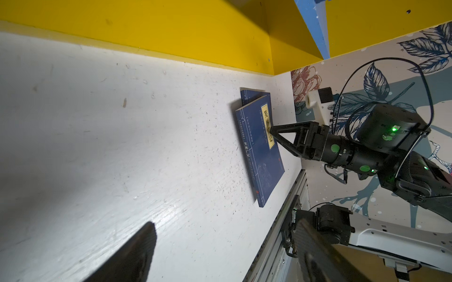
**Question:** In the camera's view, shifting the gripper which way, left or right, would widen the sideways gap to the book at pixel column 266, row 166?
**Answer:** left

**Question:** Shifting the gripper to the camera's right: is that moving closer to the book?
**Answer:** yes

